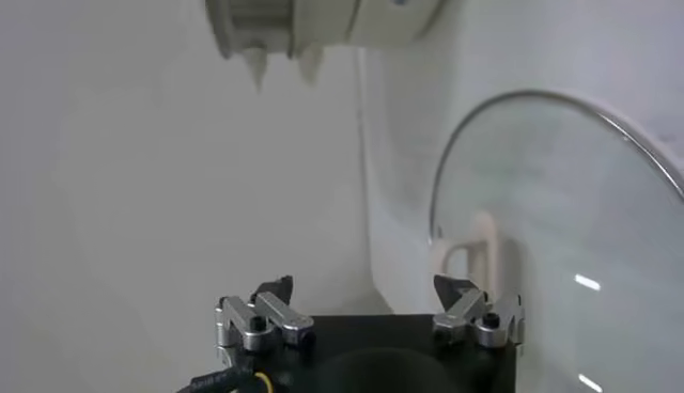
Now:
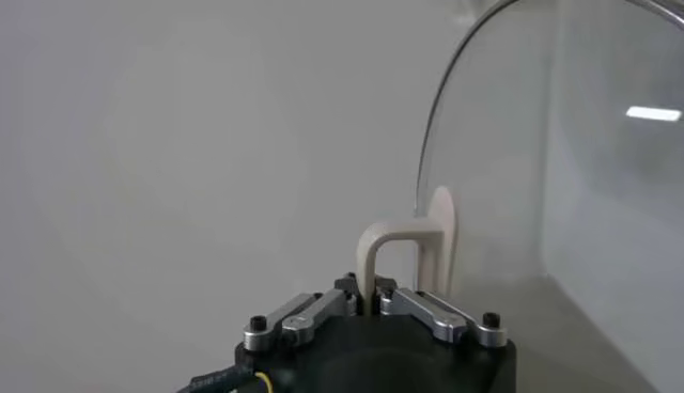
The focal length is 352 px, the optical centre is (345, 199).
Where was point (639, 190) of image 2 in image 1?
[409, 215]
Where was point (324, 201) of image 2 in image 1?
[171, 241]
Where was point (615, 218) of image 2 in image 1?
[401, 238]
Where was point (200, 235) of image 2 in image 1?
[24, 290]
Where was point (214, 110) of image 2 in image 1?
[40, 154]
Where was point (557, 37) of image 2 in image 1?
[363, 96]
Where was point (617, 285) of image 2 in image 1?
[408, 291]
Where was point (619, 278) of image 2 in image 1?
[408, 285]
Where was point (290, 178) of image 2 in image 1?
[133, 221]
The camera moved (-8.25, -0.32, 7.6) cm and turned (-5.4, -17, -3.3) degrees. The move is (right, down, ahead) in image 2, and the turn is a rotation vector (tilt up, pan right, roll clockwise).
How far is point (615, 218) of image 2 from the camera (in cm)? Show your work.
Match in image 1: (401, 238)
Lens distortion: small
Corrected for the turn = (401, 238) rotated by (5.4, 17, 3.3) degrees = (514, 213)
Shift in x = 514 − 615 = -101 px
Pixels from centre = 514 − 345 = 169 px
Depth = (focal length × move right − pixels from centre × move ahead) / shift = (352 × (-8.25) − 169 × 7.6) / (-101) = (-2904 − 1284.4) / (-101) = -4188.4 / (-101) = 41.5 cm
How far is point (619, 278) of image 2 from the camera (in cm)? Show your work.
Match in image 1: (408, 285)
Lens distortion: small
Corrected for the turn = (408, 285) rotated by (5.4, 17, 3.3) degrees = (518, 264)
Shift in x = 518 − 619 = -101 px
Pixels from centre = 518 − 345 = 173 px
Depth = (focal length × move right − pixels from centre × move ahead) / shift = (352 × (-8.25) − 173 × 7.6) / (-101) = (-2904 − 1314.8) / (-101) = -4218.8 / (-101) = 41.8 cm
